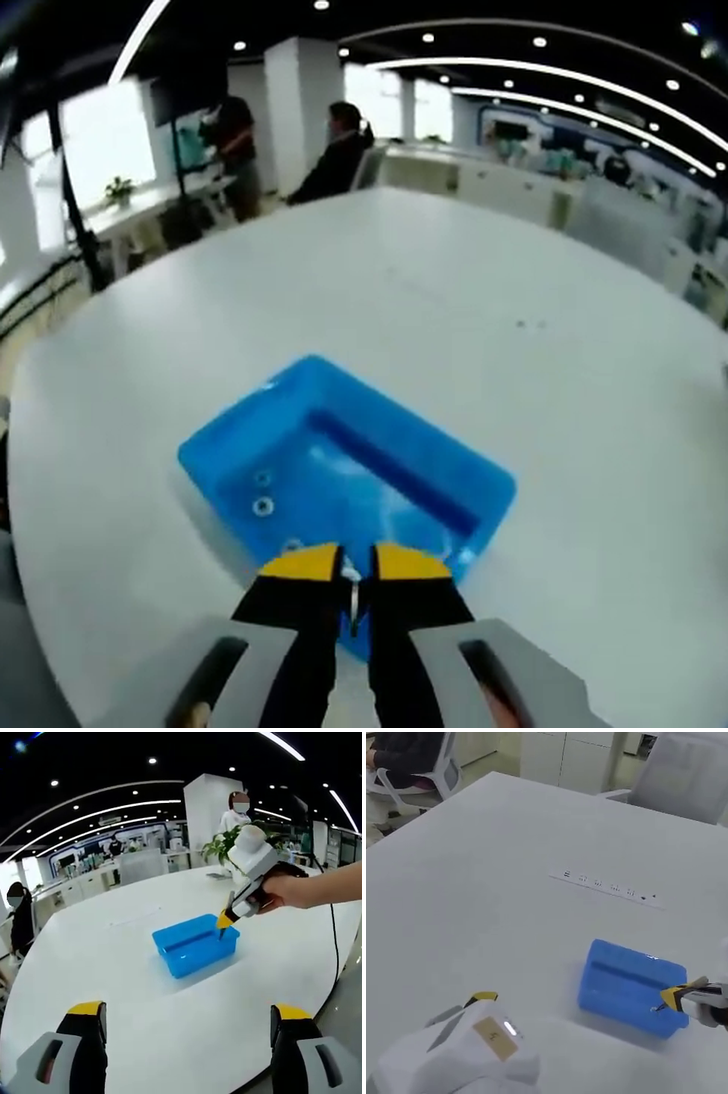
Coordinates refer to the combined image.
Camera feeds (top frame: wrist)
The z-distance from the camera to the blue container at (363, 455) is 22.6 centimetres.
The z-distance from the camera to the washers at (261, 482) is 21.1 centimetres.
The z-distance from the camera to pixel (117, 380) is 29.7 centimetres.
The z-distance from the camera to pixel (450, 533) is 18.3 centimetres.
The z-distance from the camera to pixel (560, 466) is 21.6 centimetres.
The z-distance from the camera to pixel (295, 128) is 285.3 centimetres.
